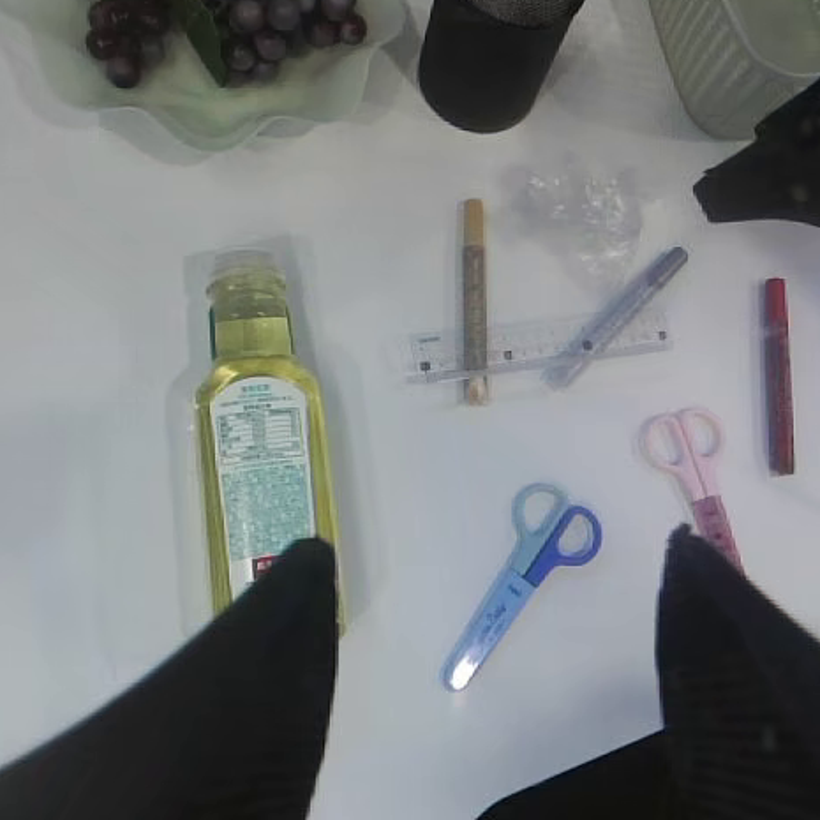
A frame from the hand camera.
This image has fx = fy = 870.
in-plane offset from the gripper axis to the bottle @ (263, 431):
10.8 centimeters left, 10.2 centimeters down
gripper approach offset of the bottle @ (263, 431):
27.0 centimeters
